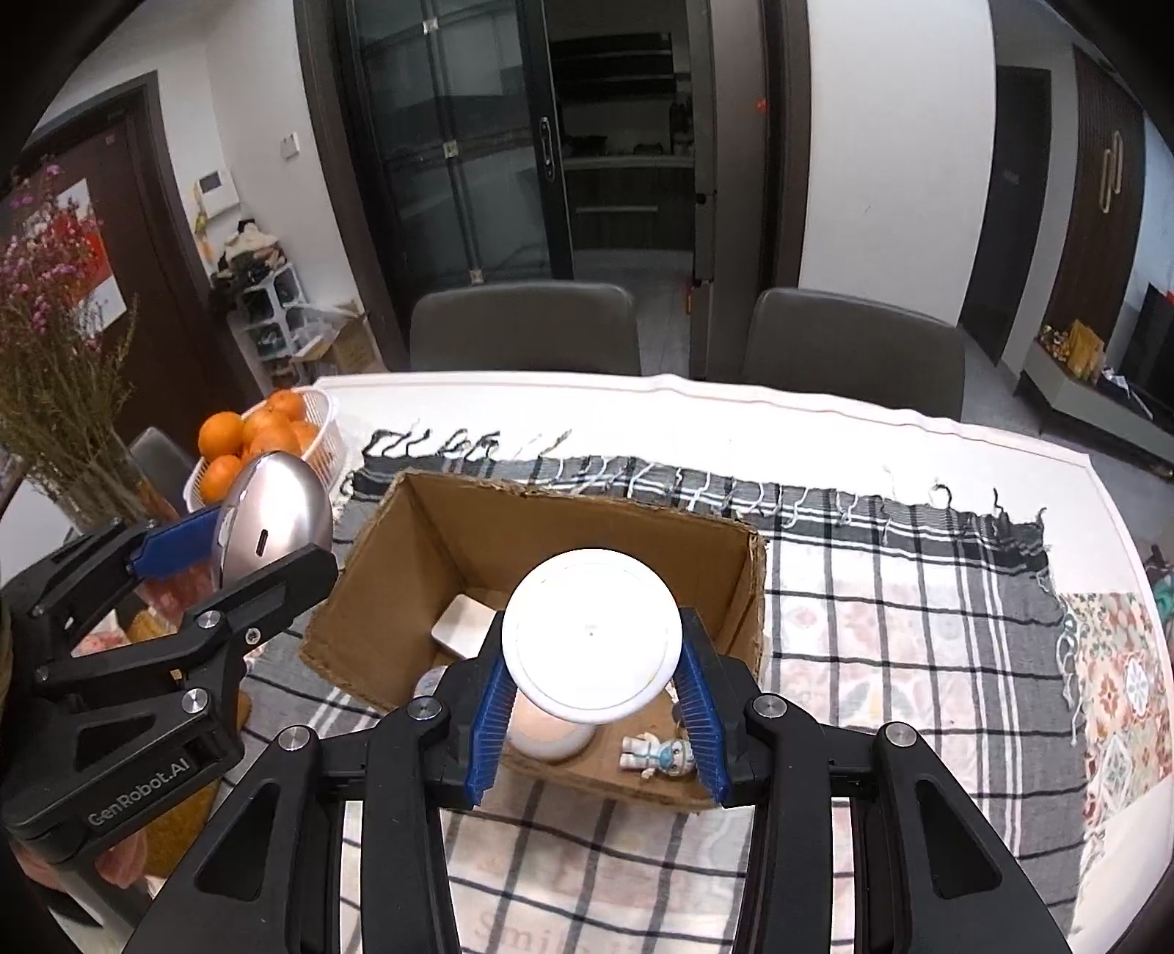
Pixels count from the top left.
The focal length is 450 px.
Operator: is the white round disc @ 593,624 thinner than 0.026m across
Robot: no
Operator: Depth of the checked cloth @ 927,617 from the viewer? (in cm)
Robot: approx. 32.7cm
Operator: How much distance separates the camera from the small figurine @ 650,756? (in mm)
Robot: approx. 264mm
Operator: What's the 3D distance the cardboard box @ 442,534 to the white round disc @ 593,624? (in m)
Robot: approx. 0.264m
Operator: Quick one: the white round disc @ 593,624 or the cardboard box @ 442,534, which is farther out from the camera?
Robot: the cardboard box
